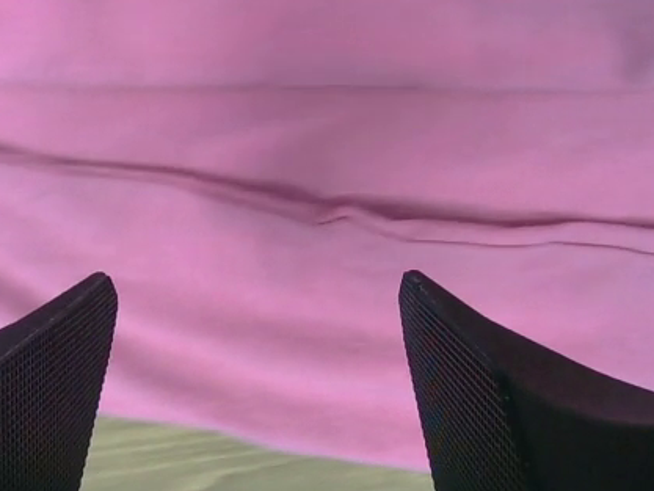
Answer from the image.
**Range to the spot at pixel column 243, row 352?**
23.4 centimetres

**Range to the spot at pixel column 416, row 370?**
14.2 centimetres

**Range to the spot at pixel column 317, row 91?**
17.3 centimetres

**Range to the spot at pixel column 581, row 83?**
16.7 centimetres

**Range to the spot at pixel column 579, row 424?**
6.6 centimetres

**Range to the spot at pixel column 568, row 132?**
17.5 centimetres

